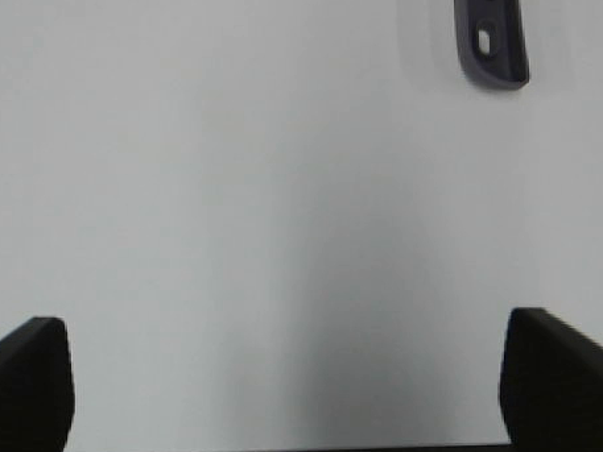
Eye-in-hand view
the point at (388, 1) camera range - 360 millimeters
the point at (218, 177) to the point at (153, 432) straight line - 130 millimeters
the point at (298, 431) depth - 318 millimeters
